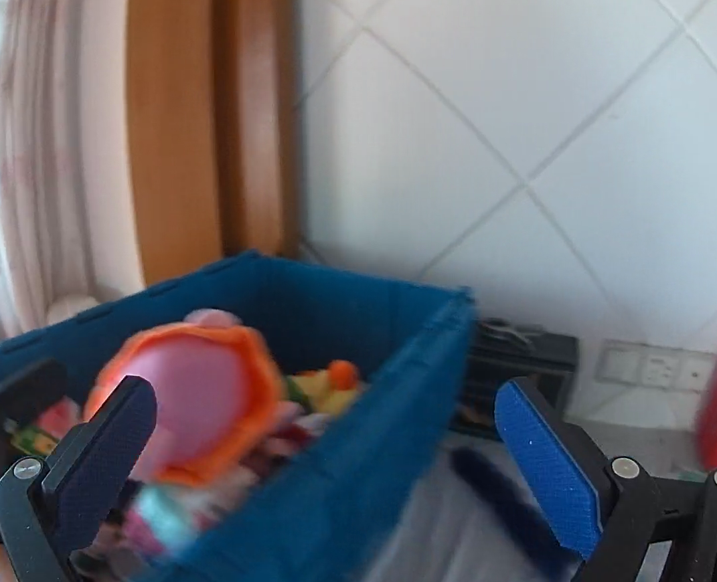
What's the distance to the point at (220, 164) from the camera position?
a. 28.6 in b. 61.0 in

a

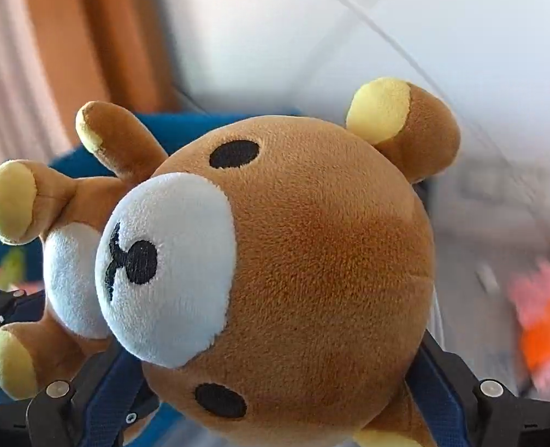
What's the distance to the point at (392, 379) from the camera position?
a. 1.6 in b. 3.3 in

b

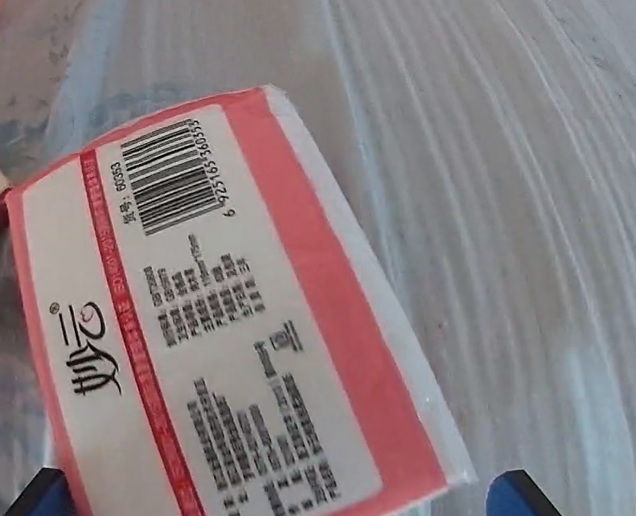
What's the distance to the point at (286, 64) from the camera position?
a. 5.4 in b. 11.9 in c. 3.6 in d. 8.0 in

d

